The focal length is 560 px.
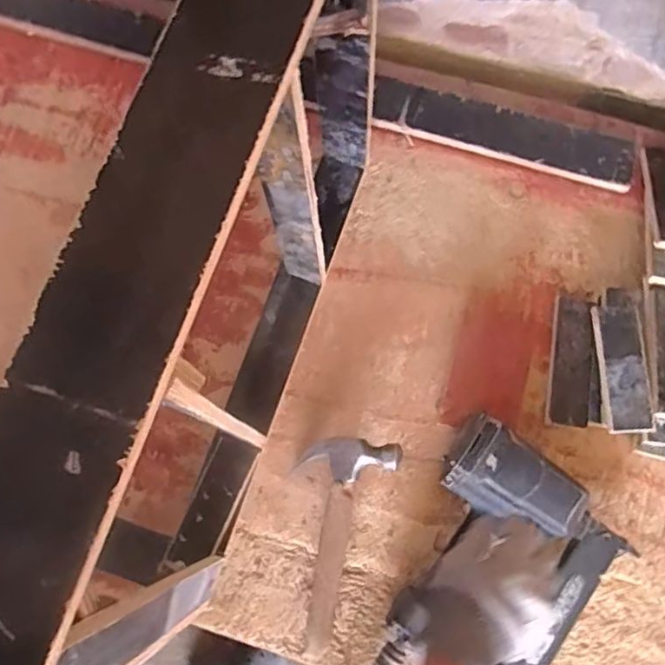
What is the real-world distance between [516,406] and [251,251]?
0.40 m

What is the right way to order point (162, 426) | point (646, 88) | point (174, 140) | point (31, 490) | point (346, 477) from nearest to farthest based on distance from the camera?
point (31, 490), point (174, 140), point (346, 477), point (162, 426), point (646, 88)

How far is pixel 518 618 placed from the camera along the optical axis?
431 mm

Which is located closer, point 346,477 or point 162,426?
point 346,477

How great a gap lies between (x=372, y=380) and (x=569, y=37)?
524 mm

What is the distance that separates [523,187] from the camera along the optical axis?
0.76 metres

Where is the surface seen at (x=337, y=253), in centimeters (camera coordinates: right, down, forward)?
(0.7, -10.3, 74.3)

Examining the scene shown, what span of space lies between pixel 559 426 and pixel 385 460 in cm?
22.8

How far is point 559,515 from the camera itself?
583mm

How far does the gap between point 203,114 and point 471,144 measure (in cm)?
51.7

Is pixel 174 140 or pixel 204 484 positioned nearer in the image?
pixel 174 140

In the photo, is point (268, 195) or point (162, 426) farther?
point (162, 426)

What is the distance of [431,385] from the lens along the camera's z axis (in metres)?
0.69

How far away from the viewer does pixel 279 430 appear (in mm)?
688

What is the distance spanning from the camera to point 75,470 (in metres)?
0.29

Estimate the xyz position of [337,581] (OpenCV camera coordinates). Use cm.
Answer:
(0.6, 28.5, 62.4)

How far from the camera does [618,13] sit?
699 millimetres

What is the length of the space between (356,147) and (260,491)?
0.45 m

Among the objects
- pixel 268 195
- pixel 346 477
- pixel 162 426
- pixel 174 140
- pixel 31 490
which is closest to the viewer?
pixel 31 490

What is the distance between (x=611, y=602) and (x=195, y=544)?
483 mm

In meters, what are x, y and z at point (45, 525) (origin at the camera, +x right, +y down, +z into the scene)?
(-0.144, 0.098, 0.283)

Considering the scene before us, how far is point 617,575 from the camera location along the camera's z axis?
2.045ft

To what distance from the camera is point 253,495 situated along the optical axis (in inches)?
26.16
